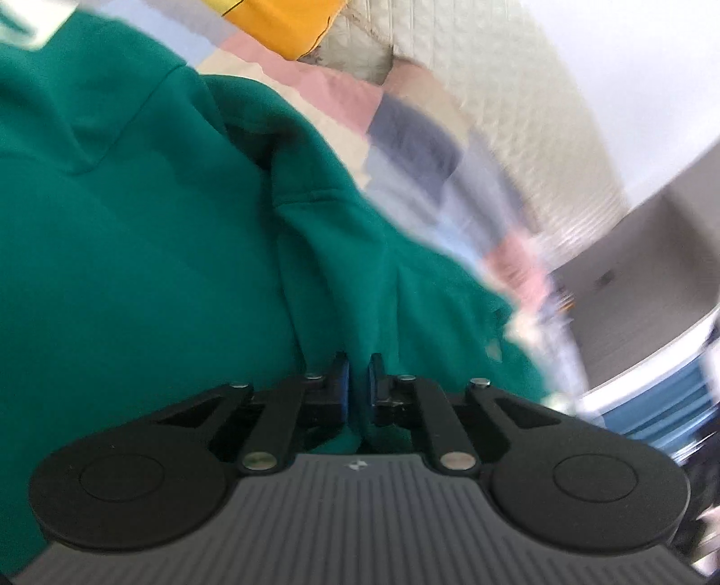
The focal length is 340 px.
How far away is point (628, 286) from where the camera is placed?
1.206 meters

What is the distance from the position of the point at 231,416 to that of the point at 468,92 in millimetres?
848

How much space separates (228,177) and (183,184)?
2.7 centimetres

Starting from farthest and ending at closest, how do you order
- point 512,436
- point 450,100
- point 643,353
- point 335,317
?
point 643,353 > point 450,100 > point 335,317 > point 512,436

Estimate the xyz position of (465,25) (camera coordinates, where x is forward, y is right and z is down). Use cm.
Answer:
(57.8, 24.4, -59.7)

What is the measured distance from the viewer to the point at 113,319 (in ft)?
0.330

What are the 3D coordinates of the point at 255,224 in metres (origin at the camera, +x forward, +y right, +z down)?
(0.178, -0.057, -0.033)

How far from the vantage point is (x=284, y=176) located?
18.0cm

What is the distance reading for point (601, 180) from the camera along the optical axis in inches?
34.85

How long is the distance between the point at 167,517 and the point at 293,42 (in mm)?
614

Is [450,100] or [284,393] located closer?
[284,393]

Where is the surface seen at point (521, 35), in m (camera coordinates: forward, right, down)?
(0.590, 0.398, -0.616)

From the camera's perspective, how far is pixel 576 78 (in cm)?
69.2

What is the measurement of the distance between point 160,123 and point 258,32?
41.8 centimetres

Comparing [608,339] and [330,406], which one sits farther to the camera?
[608,339]

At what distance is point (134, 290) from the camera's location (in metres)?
0.113

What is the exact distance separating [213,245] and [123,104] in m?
0.091

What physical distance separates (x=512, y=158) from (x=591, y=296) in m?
0.943

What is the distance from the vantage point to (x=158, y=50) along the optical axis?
12.7 centimetres

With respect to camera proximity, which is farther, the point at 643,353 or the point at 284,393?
the point at 643,353

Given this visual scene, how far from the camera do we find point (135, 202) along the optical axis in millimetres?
130

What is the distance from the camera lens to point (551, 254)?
1091mm

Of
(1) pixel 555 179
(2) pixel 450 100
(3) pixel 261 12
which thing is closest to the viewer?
(3) pixel 261 12
